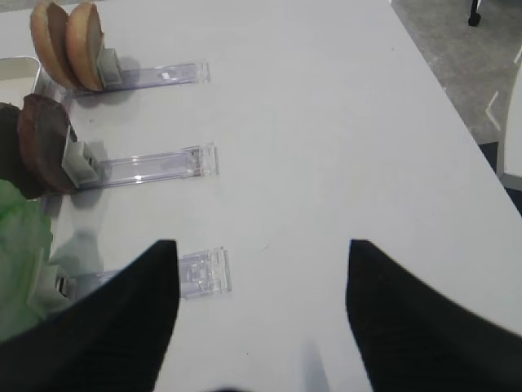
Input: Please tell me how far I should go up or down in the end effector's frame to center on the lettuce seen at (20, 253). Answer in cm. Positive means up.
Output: -6.2
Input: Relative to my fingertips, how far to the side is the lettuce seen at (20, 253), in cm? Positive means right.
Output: -15.5
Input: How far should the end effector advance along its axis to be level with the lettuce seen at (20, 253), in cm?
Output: 12.5
